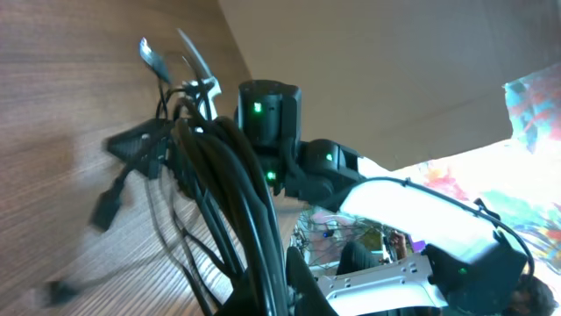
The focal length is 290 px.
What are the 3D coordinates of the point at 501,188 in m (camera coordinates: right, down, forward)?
(1.745, 0.234, 2.224)

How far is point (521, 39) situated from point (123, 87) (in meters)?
0.926

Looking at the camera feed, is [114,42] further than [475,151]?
No

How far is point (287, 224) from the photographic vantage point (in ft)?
2.717

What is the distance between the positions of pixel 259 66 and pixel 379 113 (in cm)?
40.3

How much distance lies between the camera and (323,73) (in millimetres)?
863

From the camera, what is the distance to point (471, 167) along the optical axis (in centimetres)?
224.0

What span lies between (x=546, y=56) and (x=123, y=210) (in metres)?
1.005

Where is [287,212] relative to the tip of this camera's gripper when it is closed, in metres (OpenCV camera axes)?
(0.019, 0.126, 0.749)

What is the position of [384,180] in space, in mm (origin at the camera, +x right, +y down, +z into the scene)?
(120, 25, 331)

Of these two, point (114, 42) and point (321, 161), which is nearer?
point (321, 161)

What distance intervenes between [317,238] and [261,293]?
2562mm

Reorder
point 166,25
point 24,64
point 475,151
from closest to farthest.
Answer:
1. point 24,64
2. point 166,25
3. point 475,151

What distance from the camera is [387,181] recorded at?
33.2cm

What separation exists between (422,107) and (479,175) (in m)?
1.855

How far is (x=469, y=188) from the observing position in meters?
2.286

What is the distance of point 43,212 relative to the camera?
311mm

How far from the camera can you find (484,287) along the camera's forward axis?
0.348m

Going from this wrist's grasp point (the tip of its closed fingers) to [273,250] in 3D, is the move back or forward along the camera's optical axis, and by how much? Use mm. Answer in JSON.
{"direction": "back", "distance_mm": 20}

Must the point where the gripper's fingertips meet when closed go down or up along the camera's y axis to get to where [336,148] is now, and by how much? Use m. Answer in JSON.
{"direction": "up", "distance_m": 0.046}

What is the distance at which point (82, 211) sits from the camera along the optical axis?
34.7 cm

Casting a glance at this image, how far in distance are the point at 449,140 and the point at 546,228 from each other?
2.199 m

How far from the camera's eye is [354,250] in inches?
67.81

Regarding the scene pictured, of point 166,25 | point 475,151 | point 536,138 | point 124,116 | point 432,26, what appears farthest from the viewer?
point 536,138

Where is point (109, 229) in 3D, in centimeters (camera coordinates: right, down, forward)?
(-22.5, 9.3, 36.9)

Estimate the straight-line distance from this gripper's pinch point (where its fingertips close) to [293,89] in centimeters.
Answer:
23.9

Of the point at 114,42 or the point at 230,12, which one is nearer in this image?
the point at 114,42
